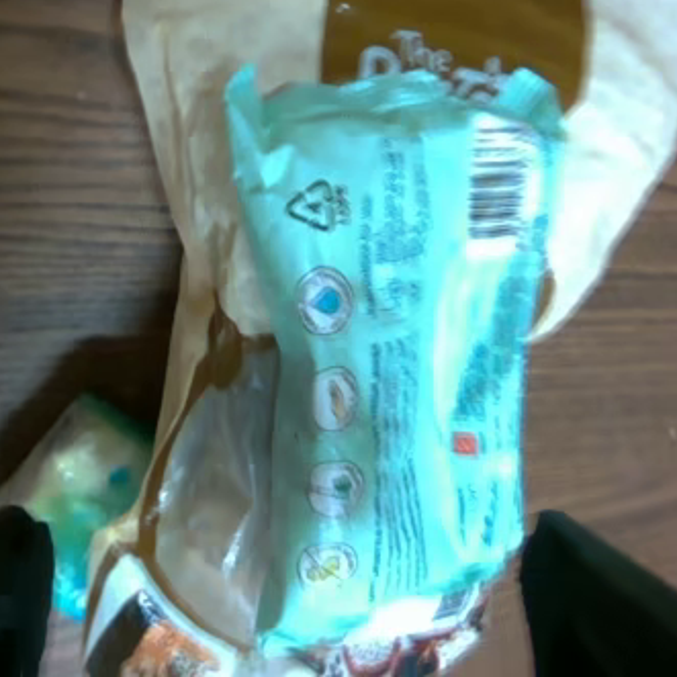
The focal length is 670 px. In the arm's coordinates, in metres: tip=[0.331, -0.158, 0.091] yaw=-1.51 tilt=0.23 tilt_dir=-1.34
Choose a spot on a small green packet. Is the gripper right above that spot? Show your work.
Small green packet: pixel (395, 178)
Spot straight below the gripper: (204, 337)
Offset right in the image ≈ 0.036 m
Offset up in the image ≈ 0.041 m
Image right, in the arm's axes = (cos(yaw), sin(yaw)) = (cos(-1.51), sin(-1.51)) = (0.061, -0.998)
Image up, in the arm's axes = (-sin(yaw), cos(yaw)) = (0.998, 0.061)
Move = offset right × image right + offset up × image up = 0.036 × (0.061, -0.998) + 0.041 × (0.998, 0.061) = (0.043, -0.033) m
Goal = tip + move = (0.331, -0.158) + (0.043, -0.033) = (0.374, -0.191) m
Distance to move = √(0.043² + (-0.033)²) = 0.054 m
Lined up (within 0.02 m)? 0.054 ≥ 0.02, so no
